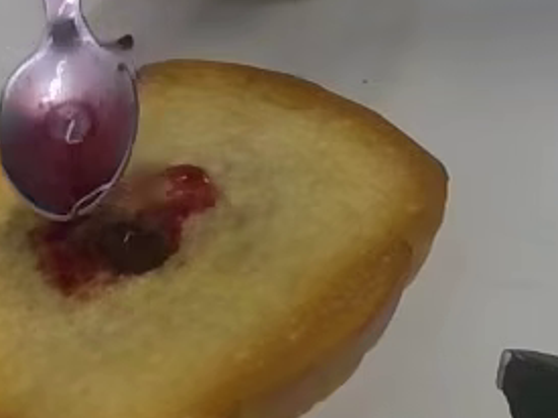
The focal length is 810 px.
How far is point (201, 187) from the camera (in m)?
0.191
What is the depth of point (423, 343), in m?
0.184
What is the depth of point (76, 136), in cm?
16.3
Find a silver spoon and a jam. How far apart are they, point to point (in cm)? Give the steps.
Silver spoon: at (67, 108), depth ≈ 16.1 cm
Jam: at (130, 236), depth ≈ 18.1 cm
Offset across the image ≈ 2.7 cm
Depth offset = 18.1 − 16.1 = 2.0 cm
Total distance = √(offset across the image² + depth offset²) = √(2.7² + 2.0²) = 3.4 cm
